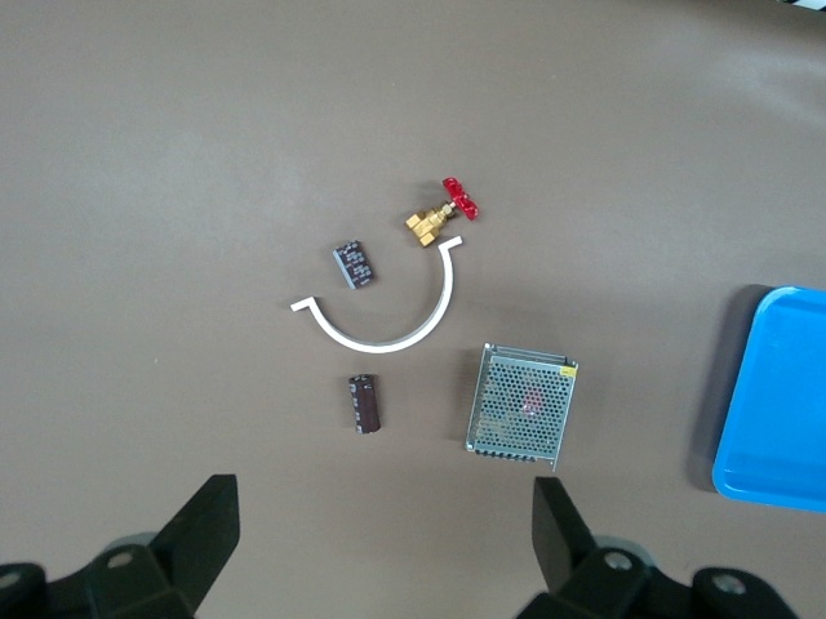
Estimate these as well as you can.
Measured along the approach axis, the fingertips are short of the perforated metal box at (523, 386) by 38.7 cm.
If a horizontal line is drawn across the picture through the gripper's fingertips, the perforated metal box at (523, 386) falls above it.
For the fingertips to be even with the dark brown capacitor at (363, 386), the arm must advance 39.2 cm.
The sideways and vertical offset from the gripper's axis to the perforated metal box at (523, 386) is 12.7 cm right and 5.1 cm down.
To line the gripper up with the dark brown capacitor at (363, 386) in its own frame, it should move 5.0 cm left and 5.2 cm down.
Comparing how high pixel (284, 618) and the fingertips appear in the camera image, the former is lower.
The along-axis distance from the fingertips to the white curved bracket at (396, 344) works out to 39.0 cm.
